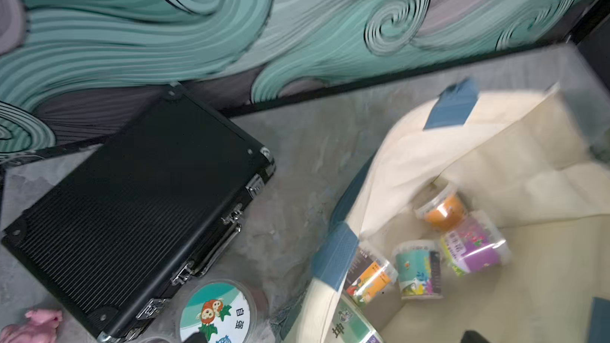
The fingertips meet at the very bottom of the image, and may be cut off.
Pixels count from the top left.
The fingertips would come level with the canvas bag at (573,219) after a forward move of 15 cm.
Measured sideways from the fingers, the position of the canvas bag is 24 cm right.
